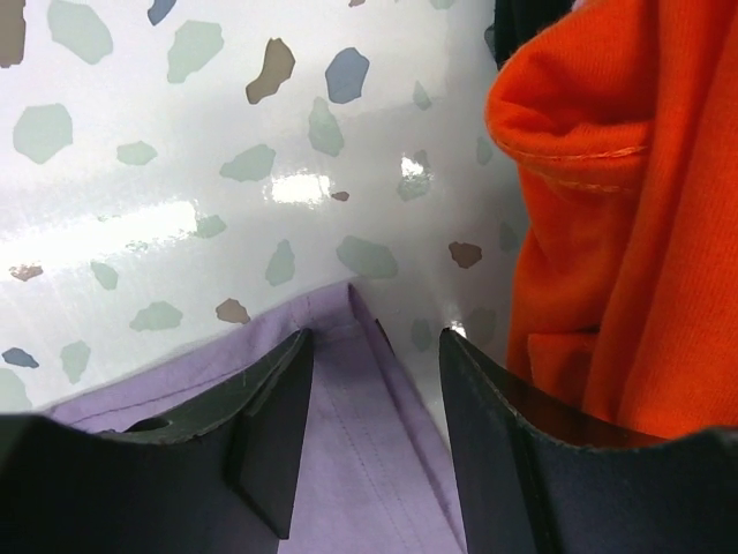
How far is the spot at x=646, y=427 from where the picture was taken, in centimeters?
Around 8.2 cm.

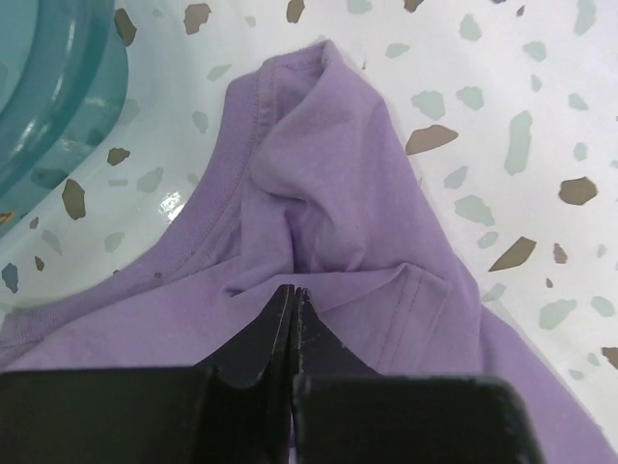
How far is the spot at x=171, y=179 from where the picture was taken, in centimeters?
Around 19.5 cm.

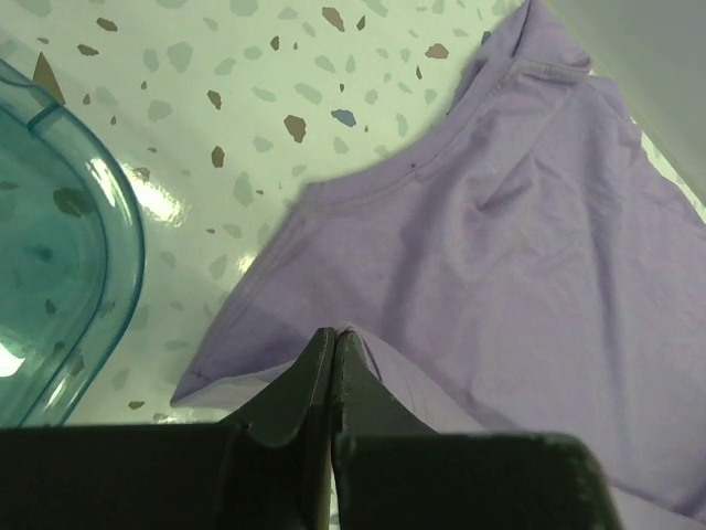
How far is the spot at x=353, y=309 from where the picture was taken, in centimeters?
Around 31.9 cm.

